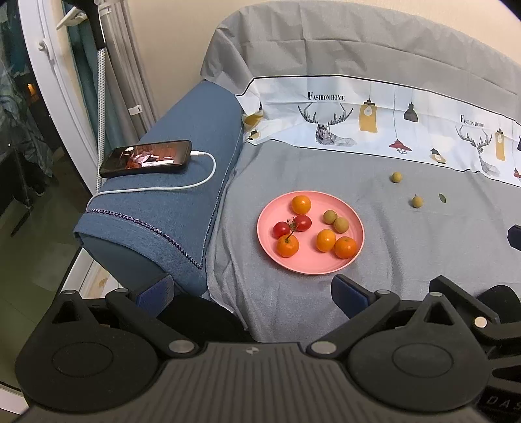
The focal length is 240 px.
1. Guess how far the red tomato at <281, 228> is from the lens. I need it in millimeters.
437 millimeters.
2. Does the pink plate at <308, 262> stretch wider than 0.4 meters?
No.
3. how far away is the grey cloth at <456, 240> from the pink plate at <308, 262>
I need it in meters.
0.355 meters.
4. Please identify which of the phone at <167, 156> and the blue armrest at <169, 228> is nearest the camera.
The blue armrest.
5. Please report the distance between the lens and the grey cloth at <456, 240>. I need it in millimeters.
396 millimeters.
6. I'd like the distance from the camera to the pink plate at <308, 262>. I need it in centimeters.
40.8 centimeters.
